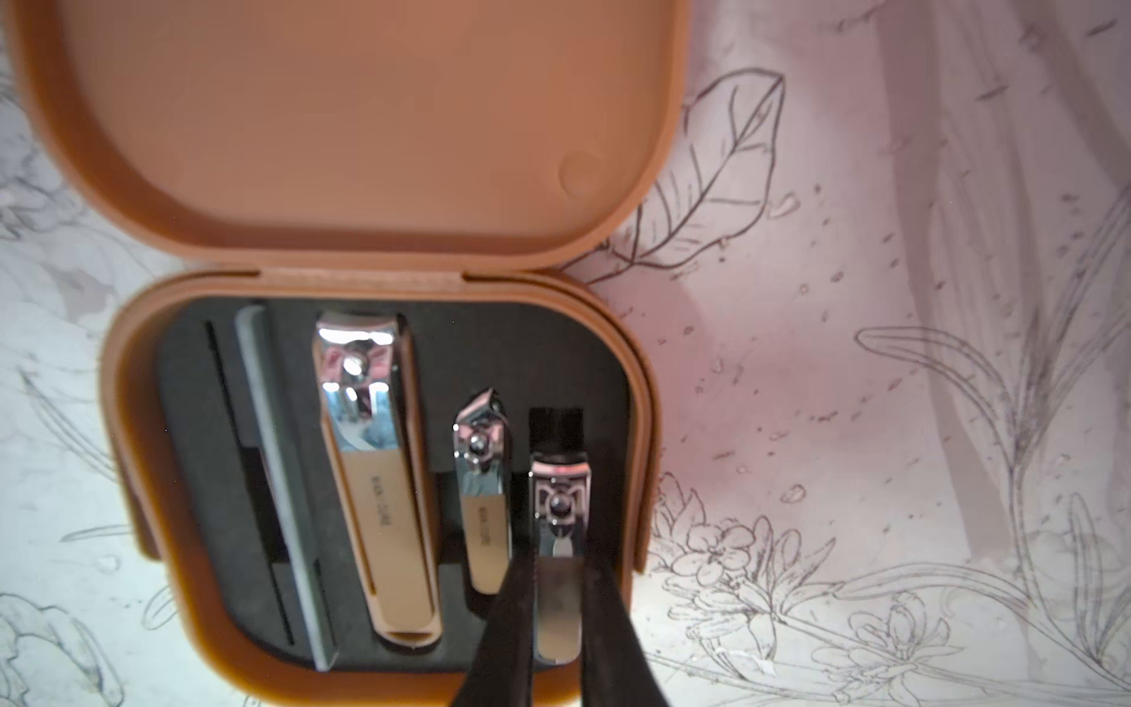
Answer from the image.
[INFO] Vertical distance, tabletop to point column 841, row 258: 0 inches.
